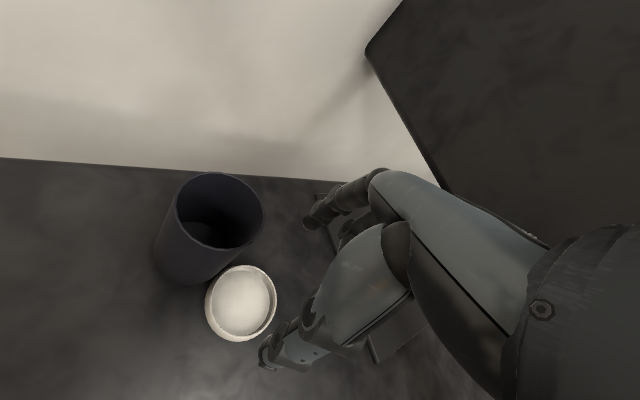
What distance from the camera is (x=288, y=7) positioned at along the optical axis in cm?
32.0

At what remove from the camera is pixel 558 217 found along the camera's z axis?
23.9cm

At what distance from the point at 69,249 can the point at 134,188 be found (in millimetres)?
75

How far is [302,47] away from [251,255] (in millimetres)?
317

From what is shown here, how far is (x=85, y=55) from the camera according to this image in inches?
11.59

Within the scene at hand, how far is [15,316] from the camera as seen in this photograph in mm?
170

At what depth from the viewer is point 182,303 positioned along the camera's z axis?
9.10 inches

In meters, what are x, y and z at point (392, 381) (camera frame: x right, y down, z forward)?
(0.098, 0.245, 0.330)

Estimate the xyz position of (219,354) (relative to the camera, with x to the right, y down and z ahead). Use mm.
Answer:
(-94, 145, 229)

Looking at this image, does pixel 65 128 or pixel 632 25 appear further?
pixel 65 128

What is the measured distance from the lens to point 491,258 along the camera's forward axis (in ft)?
0.19

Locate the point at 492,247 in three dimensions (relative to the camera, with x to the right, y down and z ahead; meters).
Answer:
(0.042, 0.012, 0.060)

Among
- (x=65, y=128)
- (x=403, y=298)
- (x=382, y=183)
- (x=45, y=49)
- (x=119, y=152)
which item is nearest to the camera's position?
(x=403, y=298)

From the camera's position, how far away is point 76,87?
0.32m

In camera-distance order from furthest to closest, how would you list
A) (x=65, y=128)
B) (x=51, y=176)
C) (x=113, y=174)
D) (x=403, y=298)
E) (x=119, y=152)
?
(x=119, y=152), (x=65, y=128), (x=113, y=174), (x=51, y=176), (x=403, y=298)

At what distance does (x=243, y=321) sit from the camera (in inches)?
9.98

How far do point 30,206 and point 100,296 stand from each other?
94mm

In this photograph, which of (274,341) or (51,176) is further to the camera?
(51,176)

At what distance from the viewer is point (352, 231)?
0.17 metres

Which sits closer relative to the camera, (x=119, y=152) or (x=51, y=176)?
(x=51, y=176)

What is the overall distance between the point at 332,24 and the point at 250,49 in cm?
12.6

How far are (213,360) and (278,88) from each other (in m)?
0.40

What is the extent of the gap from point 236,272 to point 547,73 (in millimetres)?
384
